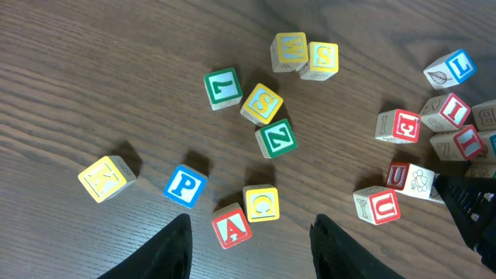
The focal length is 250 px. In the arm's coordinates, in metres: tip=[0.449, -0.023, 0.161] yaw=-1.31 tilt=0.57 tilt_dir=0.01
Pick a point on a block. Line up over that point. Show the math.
Block: pixel (232, 227)
Spot straight below the gripper: (222, 187)
Error right in the image ≈ 0.008 m
Error up in the image ≈ -0.032 m
Image right, in the arm's axes = (cos(yaw), sin(yaw)) = (cos(-1.31), sin(-1.31)) = (0.258, -0.966)
Image up, in the arm's axes = (-sin(yaw), cos(yaw)) = (0.966, 0.258)
Move = error right × image right + error up × image up = 0.008 × (0.258, -0.966) + (-0.032) × (0.966, 0.258) = (-0.029, -0.016) m
Goal = tip + move = (0.449, -0.023) + (-0.029, -0.016) = (0.420, -0.039) m
Distance to move = √((-0.029)² + (-0.016)²) = 0.033 m
Already lined up (within 0.02 m)? 0.033 ≥ 0.02, so no
